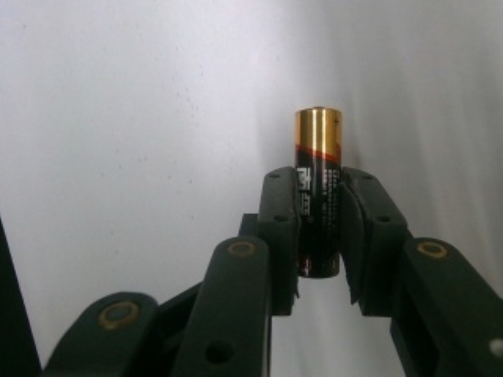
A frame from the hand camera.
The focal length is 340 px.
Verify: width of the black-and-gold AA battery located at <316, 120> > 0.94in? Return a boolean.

False

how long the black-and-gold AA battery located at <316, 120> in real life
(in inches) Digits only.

1.8

